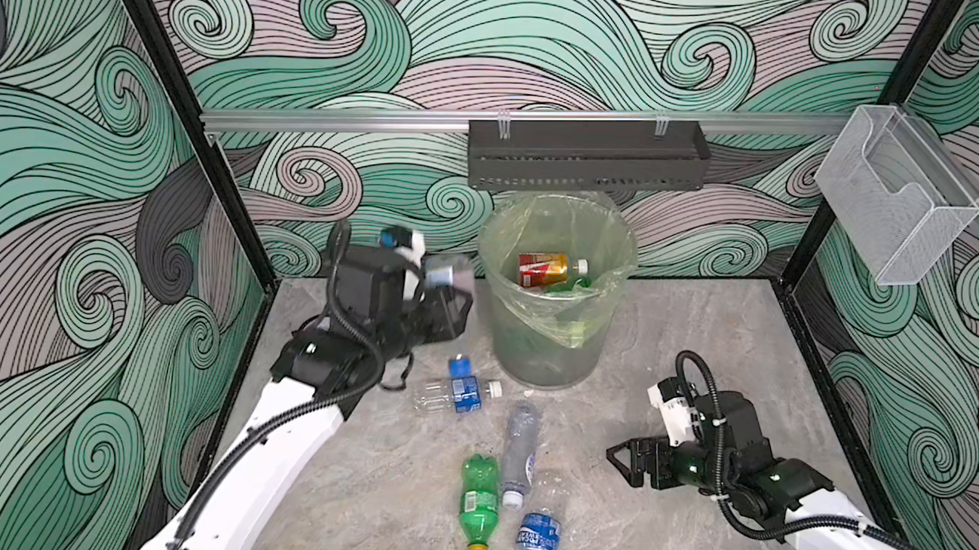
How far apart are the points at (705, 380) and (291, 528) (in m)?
0.679
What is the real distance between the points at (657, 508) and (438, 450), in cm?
38.2
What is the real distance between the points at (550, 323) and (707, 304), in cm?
48.6
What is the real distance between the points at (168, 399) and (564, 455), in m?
0.680
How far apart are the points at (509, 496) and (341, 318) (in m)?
0.475
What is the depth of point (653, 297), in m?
1.210
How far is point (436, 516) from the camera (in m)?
0.890
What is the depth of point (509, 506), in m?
0.876
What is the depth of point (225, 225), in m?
1.101
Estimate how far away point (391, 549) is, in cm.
85.7
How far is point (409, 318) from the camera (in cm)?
61.8
